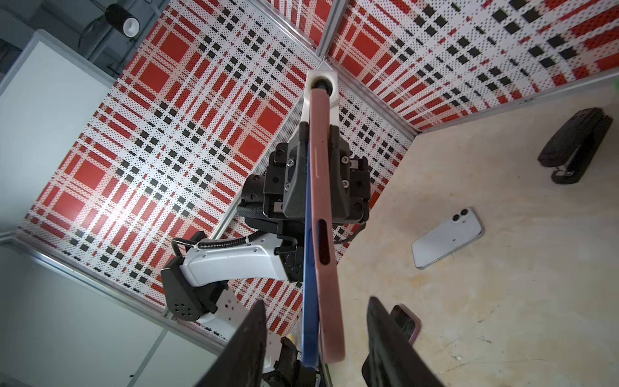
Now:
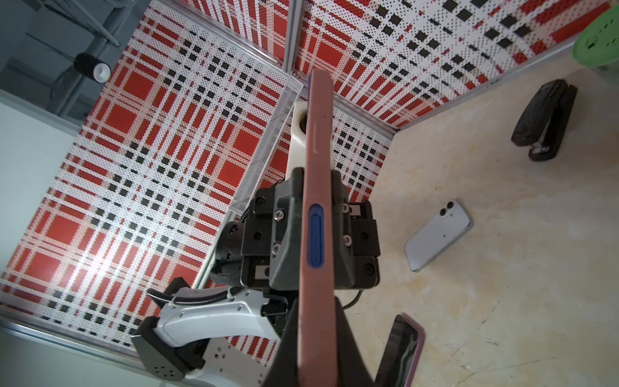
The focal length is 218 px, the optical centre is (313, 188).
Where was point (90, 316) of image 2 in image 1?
[106, 259]
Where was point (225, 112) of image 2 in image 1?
[254, 87]
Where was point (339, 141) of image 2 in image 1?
[360, 134]
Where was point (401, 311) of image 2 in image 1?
[400, 302]
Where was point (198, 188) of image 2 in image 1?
[219, 157]
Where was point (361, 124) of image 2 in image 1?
[384, 120]
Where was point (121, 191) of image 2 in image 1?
[147, 147]
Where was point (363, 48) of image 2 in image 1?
[401, 45]
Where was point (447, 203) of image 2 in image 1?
[461, 210]
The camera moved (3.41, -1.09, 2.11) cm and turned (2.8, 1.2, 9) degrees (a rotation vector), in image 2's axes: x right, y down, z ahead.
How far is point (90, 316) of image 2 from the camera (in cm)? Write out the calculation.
Same point in image 1: (106, 259)
Lens distortion: small, but non-square pixels can throw off triangulation
Depth ≈ 66.9 cm
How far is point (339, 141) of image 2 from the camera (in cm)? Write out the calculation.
Same point in image 1: (360, 134)
Lens distortion: small
Without the rotation = (360, 134) rotated by (-2.8, -1.2, -9) degrees = (347, 139)
Parallax in x = 347 − 339 = 8 px, too small to triangulate
Depth ≈ 83.9 cm
